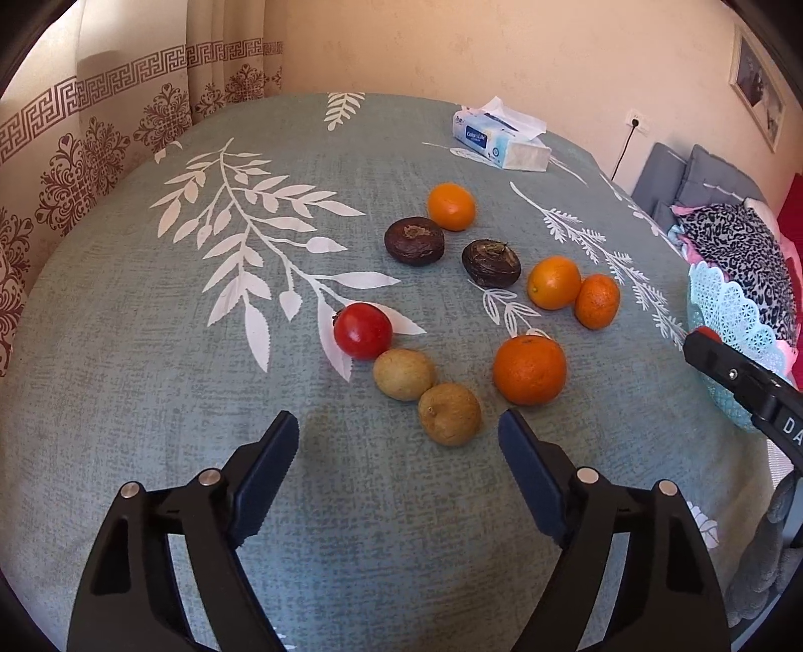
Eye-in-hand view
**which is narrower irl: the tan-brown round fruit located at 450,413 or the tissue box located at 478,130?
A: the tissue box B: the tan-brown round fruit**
B: the tan-brown round fruit

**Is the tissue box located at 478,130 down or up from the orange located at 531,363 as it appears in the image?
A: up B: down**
A: up

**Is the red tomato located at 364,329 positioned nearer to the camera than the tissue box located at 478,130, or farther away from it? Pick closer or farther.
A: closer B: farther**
A: closer

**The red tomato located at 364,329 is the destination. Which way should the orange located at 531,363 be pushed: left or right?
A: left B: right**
A: left

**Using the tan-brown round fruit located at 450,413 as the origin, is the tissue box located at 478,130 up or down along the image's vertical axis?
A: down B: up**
B: up

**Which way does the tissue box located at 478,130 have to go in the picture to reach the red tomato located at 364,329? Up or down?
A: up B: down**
B: down

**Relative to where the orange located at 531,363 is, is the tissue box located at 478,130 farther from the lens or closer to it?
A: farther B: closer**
A: farther

